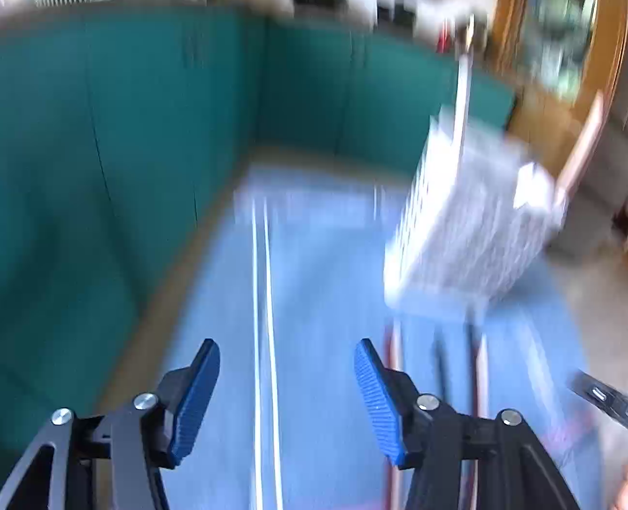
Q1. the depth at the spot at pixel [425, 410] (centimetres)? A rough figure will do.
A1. 7 cm

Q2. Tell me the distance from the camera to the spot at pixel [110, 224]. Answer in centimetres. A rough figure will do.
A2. 49 cm

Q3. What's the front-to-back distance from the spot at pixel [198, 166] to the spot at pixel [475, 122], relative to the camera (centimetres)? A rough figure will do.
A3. 41 cm

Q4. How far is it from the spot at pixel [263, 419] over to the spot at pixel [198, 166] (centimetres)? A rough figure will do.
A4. 86 cm

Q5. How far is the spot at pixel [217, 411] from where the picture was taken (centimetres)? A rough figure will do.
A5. 19 cm

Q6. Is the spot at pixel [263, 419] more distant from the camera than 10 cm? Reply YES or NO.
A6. YES

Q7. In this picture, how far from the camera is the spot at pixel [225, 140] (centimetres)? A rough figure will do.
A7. 105 cm

